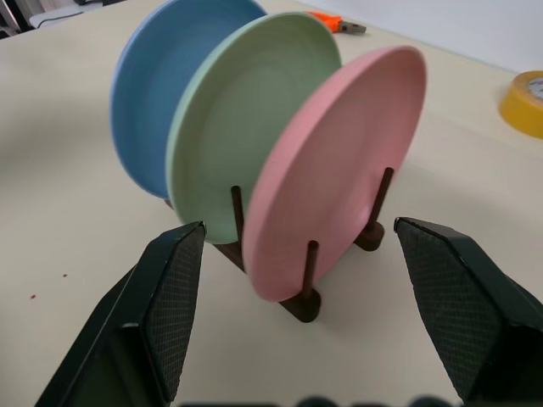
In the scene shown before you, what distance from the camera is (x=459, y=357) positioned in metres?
0.072

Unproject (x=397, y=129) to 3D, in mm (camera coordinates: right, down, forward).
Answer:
(98, -57, 252)

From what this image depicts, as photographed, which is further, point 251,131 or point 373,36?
point 373,36

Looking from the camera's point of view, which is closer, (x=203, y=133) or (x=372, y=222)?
(x=203, y=133)

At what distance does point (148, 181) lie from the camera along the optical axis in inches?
10.11

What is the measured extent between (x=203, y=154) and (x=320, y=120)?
10.1 centimetres

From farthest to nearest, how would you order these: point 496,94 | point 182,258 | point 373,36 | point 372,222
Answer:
point 373,36 > point 496,94 > point 372,222 > point 182,258

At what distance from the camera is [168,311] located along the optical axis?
7.0 centimetres

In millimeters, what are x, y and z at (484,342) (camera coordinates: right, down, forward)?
(42, 27, 64)

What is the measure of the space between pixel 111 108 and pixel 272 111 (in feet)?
0.361

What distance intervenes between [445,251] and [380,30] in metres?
0.670

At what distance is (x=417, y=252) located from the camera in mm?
93

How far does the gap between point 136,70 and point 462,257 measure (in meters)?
0.224

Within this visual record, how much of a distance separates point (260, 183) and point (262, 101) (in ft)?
0.367

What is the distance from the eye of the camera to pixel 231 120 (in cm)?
22.1

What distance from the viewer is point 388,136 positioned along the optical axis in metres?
0.253

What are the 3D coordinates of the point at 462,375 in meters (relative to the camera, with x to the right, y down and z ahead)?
(0.042, 0.036, 0.071)

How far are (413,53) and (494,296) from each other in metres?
0.157

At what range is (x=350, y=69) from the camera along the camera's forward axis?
14.8 cm

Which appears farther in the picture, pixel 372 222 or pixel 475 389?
pixel 372 222

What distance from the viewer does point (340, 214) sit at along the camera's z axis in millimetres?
253

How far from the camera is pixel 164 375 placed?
67 mm

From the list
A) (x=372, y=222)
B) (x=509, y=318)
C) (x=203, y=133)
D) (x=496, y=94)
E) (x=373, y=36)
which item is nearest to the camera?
(x=509, y=318)
